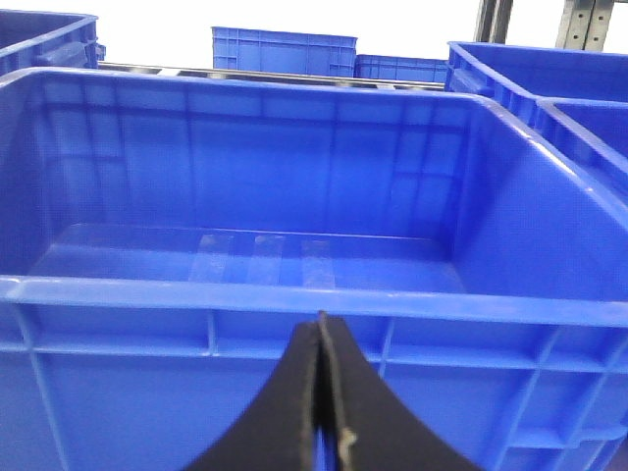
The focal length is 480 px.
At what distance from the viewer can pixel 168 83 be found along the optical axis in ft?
1.436

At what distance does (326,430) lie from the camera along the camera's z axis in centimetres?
9.6

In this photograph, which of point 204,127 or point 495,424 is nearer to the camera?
point 495,424

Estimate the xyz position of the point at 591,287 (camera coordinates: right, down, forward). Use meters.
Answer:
(0.162, 0.036, 0.283)

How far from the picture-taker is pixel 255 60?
142.2 centimetres

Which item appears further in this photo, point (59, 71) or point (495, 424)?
point (59, 71)

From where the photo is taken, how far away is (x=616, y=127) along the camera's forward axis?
0.465 m

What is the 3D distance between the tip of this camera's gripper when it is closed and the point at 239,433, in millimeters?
48

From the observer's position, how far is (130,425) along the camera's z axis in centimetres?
21.6

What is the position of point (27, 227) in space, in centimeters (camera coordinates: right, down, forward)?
(-24.8, 0.2, 42.8)

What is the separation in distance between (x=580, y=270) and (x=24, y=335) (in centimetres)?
29.1

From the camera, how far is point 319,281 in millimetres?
458

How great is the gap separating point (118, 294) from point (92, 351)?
0.031 meters

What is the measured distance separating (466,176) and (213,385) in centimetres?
34.5

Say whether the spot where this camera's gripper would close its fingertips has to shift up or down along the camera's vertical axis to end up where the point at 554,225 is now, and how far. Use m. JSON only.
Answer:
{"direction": "up", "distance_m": 0.031}

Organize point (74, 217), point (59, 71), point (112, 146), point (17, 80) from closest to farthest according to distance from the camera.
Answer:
point (17, 80) < point (59, 71) < point (112, 146) < point (74, 217)

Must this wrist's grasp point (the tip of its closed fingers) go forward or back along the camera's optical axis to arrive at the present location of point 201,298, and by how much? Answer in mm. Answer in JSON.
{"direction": "forward", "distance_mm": 58}

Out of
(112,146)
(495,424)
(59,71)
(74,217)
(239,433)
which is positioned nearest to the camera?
(239,433)

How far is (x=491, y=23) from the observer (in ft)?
4.926

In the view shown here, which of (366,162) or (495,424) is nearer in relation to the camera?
(495,424)

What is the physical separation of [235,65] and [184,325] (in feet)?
4.414

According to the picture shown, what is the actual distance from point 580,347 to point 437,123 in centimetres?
30.5

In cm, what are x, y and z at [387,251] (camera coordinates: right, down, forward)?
(7.9, 2.8, 50.4)

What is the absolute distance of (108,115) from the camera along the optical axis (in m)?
0.451

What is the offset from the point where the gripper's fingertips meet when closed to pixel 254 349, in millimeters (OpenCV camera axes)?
(-25, 18, 76)

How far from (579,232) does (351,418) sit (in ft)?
0.898

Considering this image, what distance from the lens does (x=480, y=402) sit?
0.216m
